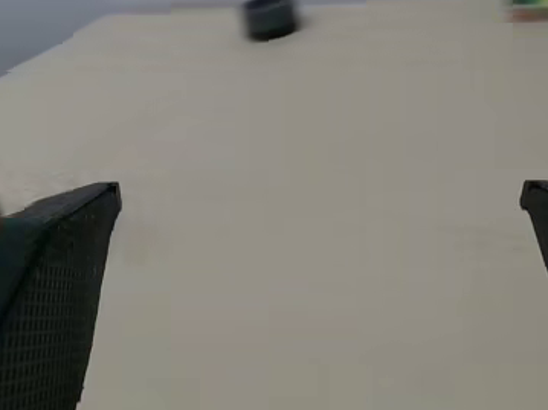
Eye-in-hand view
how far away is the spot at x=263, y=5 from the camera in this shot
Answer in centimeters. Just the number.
66.2

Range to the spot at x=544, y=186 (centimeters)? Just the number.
10.1

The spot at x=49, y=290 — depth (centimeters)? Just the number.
7.2

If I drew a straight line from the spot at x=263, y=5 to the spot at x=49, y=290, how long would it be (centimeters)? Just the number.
63.6

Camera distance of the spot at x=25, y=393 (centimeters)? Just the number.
6.6

